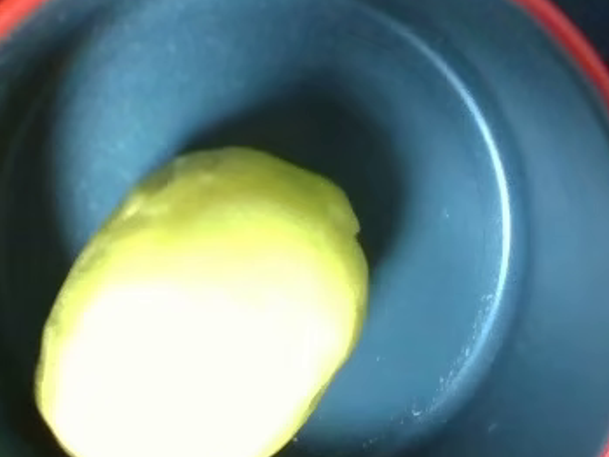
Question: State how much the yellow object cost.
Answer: The photo doesn't show a price, so I can't tell what it cost.

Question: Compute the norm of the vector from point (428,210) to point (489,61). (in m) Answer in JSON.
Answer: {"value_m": 0.040}

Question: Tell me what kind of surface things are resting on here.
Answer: The surface is the dark blue-grey inside of a round, pan-like container.

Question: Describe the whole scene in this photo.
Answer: A rounded yellow-green object, possibly a potato or a piece of fruit, sits inside a dark, round container with a red rim. Strong light washes out much of the object to white, and it casts a dark shadow on the container. The picture is a little blurry.

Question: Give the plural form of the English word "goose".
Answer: The plural of "goose" is "geese".

